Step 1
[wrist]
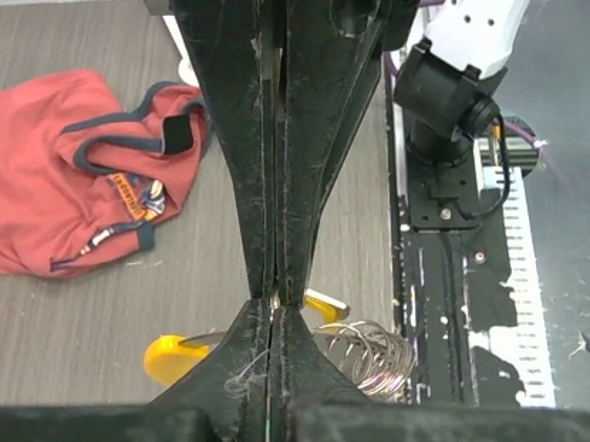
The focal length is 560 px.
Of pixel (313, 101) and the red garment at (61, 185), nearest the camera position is pixel (313, 101).
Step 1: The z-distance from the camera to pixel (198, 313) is 21.5 inches.
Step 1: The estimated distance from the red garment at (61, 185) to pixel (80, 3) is 11.9 inches.
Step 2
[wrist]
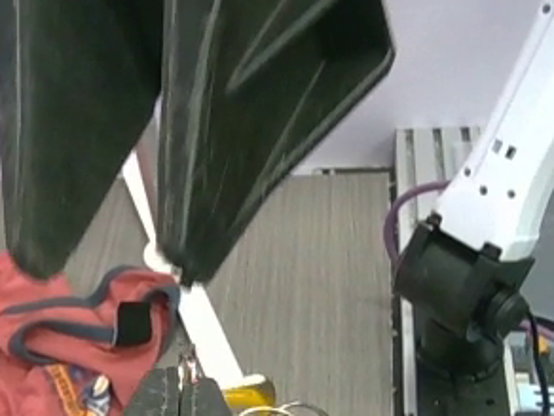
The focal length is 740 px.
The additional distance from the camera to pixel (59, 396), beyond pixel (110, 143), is 16.3 inches.
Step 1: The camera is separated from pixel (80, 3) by 29.2 inches.
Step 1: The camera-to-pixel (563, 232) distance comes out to 21.9 inches.
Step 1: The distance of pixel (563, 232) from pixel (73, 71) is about 22.3 inches.
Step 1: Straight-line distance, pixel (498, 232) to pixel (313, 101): 19.1 inches.
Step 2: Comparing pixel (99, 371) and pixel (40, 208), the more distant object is pixel (99, 371).
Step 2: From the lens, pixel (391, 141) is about 34.5 inches away.
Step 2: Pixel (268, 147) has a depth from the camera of 6.3 inches.
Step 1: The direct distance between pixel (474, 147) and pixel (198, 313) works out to 13.1 inches.
